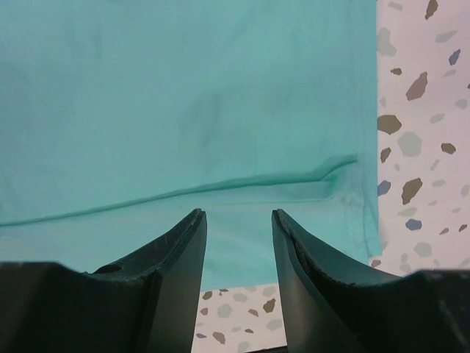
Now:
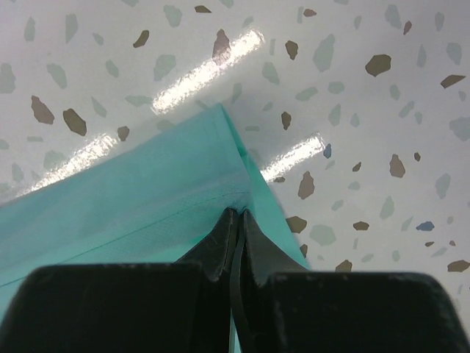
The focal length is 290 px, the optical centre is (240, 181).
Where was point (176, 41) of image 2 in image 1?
out of view
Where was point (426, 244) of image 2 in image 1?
out of view
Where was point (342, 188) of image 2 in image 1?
[449, 102]
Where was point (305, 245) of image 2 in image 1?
[389, 149]
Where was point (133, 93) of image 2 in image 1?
out of view
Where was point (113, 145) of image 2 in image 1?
out of view
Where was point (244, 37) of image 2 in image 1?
out of view
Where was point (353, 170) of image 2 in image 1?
[469, 86]
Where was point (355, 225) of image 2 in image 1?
[443, 145]
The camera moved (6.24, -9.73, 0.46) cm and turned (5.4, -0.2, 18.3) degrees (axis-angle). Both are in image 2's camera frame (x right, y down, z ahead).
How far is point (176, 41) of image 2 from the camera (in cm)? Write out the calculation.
Same point in image 1: out of view, so can't triangulate
Estimated depth: about 19.5 cm
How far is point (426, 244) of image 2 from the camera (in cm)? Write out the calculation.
Same point in image 1: out of view, so can't triangulate
Estimated depth: about 25.1 cm
